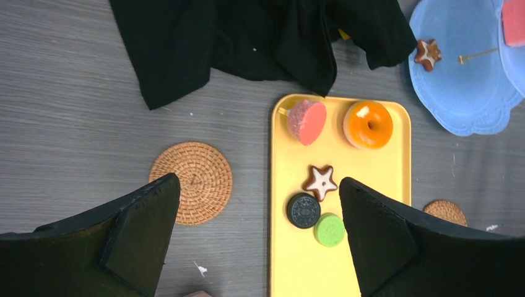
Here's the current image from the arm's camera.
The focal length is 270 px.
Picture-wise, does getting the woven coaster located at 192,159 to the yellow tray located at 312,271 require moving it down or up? down
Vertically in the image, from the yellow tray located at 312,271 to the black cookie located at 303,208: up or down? up
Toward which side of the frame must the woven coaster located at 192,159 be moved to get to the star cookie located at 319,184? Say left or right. right
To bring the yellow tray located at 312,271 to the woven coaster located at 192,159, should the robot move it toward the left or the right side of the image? left
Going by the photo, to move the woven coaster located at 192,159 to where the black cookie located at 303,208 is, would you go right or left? right
